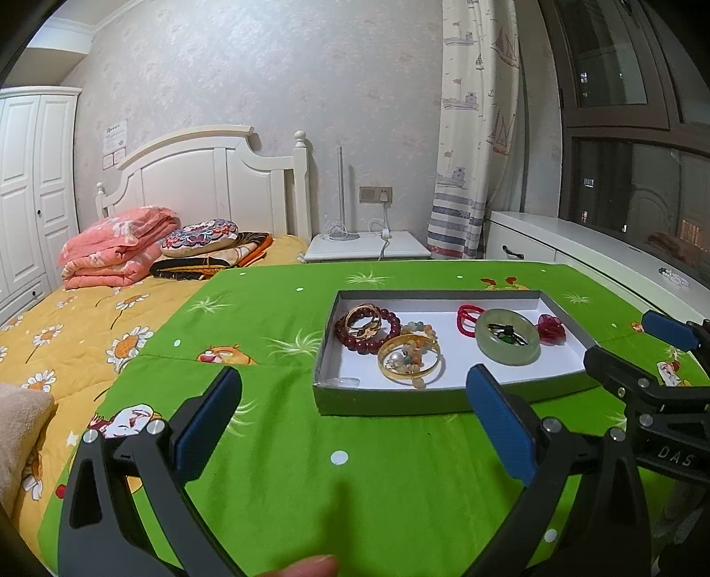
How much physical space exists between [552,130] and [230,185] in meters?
1.584

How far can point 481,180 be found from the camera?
84.2 centimetres

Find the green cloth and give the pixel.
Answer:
[355,488]

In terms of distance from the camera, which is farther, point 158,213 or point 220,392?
point 158,213

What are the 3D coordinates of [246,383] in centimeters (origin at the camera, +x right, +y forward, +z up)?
(-10.1, 23.1, -8.5)

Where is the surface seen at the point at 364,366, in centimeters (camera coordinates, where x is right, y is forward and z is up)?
(1.0, 25.3, -7.0)

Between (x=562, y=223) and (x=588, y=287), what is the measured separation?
20.89 inches

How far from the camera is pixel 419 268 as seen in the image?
1.610ft

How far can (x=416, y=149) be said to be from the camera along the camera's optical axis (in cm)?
126.9

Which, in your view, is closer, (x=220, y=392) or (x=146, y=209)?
(x=220, y=392)

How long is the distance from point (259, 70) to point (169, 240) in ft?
3.325

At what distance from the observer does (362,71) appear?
1.076 m

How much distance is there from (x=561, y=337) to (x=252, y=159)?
144.7 centimetres

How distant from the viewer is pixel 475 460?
0.154 meters

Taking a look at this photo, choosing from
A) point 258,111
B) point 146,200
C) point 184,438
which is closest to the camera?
point 184,438

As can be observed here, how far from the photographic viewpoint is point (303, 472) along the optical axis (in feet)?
0.504

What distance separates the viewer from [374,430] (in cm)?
18.8

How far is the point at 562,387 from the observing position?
0.596 feet
